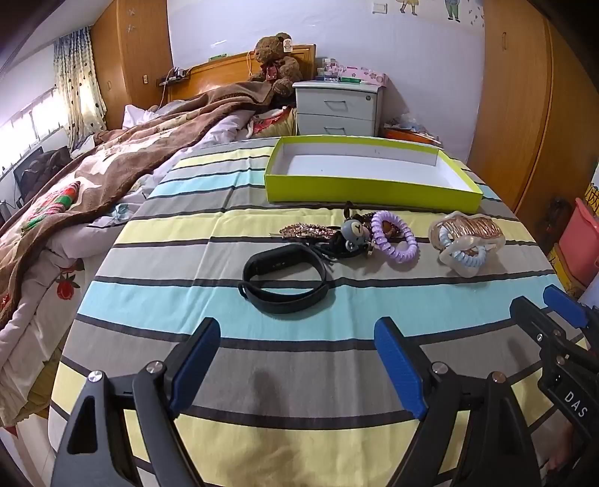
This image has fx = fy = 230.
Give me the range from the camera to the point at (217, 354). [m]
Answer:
0.138m.
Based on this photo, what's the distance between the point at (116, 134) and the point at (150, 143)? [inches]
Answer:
37.7in.
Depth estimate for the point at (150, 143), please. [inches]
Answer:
30.2in.
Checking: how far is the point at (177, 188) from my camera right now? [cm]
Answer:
30.6cm.
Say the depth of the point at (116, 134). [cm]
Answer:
117.4cm.
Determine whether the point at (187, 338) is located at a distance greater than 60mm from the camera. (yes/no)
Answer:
Yes.
